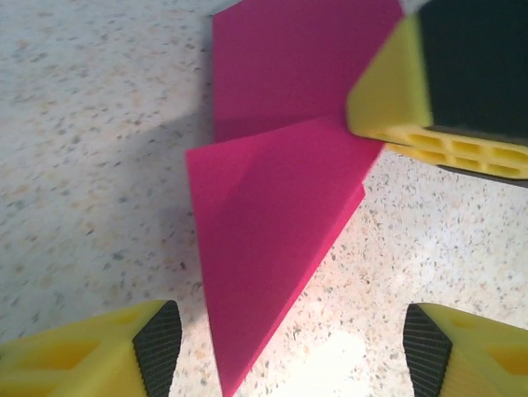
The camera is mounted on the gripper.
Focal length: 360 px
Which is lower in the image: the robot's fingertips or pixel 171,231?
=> the robot's fingertips
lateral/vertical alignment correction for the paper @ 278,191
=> 0.2 inches to the left; 0.4 inches up
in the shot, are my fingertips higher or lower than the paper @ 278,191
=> lower
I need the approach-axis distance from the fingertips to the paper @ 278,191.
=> 2.1 inches
